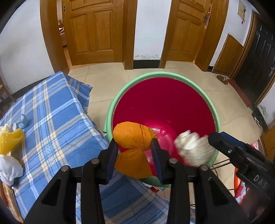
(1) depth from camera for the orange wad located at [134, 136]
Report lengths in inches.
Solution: 4.4 in.
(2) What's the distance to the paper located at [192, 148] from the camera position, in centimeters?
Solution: 14.2 cm.
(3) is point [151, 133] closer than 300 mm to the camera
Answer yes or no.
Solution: Yes.
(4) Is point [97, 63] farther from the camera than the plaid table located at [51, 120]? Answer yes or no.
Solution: Yes.
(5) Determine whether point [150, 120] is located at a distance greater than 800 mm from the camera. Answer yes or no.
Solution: No.
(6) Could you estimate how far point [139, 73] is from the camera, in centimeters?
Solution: 120.1 cm.
